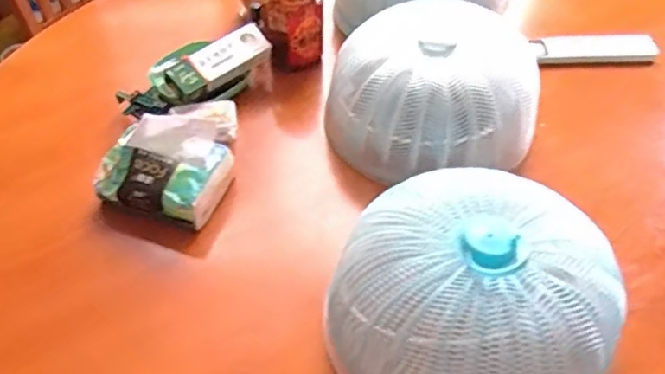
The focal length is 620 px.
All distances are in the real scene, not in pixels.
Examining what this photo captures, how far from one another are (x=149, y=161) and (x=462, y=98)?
343 millimetres

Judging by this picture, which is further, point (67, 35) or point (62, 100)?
point (67, 35)

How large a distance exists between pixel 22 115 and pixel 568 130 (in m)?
0.70

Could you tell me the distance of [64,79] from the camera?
0.87 m

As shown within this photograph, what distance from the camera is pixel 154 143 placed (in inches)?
26.46

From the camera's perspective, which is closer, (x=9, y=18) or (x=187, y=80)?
(x=187, y=80)

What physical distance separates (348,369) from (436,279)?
12.2 cm

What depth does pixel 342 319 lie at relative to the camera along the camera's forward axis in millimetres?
527

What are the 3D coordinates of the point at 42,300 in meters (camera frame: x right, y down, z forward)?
(-0.307, 0.120, 0.618)

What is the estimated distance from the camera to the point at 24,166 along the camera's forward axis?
75.4 centimetres

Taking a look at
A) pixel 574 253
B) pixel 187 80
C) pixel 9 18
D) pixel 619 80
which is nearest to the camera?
pixel 574 253

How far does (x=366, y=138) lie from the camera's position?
710 millimetres

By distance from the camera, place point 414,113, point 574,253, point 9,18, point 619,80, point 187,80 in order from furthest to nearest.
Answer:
1. point 9,18
2. point 619,80
3. point 187,80
4. point 414,113
5. point 574,253

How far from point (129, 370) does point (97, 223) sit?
19.7cm

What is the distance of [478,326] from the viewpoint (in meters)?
0.47

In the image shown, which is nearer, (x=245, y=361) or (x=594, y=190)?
(x=245, y=361)

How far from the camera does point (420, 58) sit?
0.69 meters

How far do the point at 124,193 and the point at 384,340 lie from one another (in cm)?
32.9

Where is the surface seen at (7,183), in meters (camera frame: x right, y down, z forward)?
(-0.411, -0.005, 0.735)

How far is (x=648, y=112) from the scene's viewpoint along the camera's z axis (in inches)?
32.23

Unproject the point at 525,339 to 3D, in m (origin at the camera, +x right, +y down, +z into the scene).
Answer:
(0.135, 0.110, 0.470)

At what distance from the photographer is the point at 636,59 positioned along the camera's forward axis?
89.3cm

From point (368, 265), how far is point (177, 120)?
295 mm
